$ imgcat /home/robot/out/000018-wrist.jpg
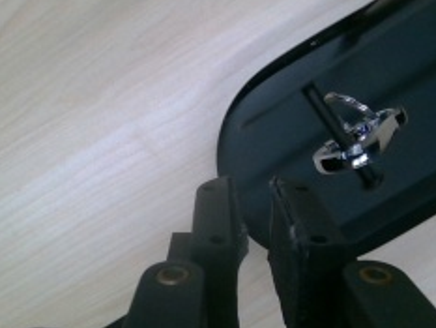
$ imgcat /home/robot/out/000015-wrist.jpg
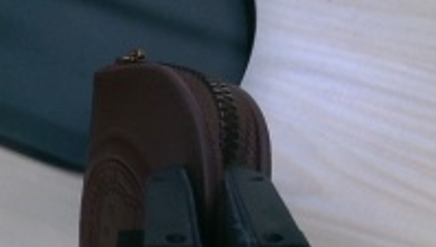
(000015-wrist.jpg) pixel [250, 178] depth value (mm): 112
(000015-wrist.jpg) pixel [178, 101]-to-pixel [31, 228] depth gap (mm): 134
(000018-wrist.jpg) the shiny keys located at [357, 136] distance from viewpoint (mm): 313
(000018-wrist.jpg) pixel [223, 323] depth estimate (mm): 79
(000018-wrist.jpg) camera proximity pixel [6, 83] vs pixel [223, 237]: pixel [223, 237]
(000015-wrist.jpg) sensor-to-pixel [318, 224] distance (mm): 273
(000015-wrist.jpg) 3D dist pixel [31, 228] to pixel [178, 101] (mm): 179
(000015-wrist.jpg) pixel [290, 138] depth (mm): 273
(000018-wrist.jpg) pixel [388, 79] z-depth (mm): 311
